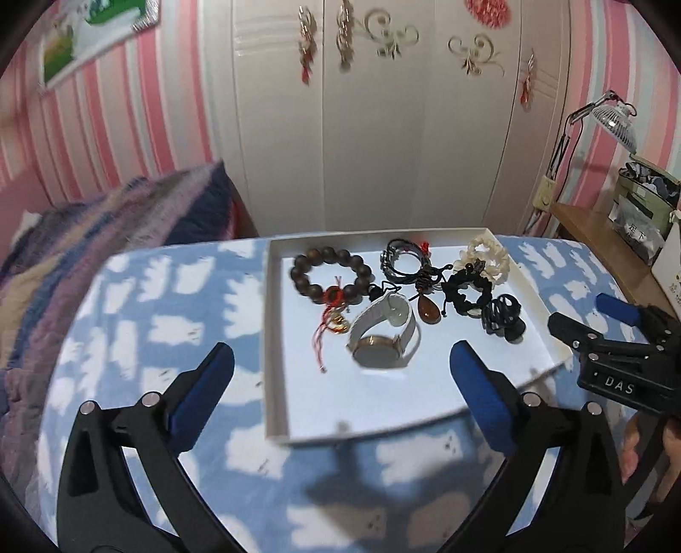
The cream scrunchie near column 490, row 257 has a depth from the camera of 33 centimeters.
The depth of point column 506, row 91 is 73 centimeters.
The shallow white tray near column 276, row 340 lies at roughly 26 centimeters from the camera.
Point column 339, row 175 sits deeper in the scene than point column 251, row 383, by 78 centimeters.
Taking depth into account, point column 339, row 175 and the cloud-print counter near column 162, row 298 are 87 centimeters apart.
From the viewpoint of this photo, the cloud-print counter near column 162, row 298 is 28 centimeters away.
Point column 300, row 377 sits 23 centimeters from the camera.
